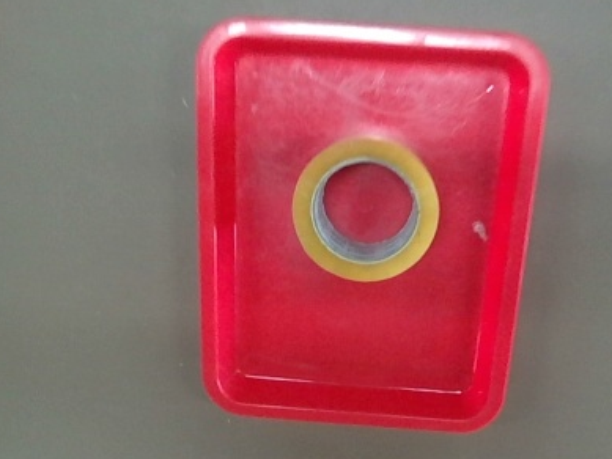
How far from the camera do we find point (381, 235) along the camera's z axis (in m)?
0.518

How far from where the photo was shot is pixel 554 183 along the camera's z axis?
19.13 inches

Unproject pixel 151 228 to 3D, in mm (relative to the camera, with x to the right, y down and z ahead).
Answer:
(-133, 0, 548)

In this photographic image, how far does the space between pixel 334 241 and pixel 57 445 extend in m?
0.361

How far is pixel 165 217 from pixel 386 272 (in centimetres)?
20.0

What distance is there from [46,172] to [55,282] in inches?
3.96

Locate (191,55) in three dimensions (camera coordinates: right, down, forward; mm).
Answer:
(-91, -139, 506)

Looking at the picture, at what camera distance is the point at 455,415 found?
0.521 meters

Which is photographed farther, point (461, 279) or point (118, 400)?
point (118, 400)

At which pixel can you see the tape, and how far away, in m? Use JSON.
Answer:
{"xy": [365, 209], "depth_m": 0.515}

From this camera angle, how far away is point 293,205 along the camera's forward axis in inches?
18.71

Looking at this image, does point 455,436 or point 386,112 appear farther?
point 455,436

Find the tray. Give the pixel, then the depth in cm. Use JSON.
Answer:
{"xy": [493, 340], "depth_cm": 50.5}

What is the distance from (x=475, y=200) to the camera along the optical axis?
0.499 m

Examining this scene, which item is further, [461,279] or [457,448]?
[457,448]

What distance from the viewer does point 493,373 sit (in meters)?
0.507

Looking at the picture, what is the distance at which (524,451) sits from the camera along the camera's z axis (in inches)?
21.55

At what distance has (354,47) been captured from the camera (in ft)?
1.534

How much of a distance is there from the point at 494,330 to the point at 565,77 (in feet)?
0.699
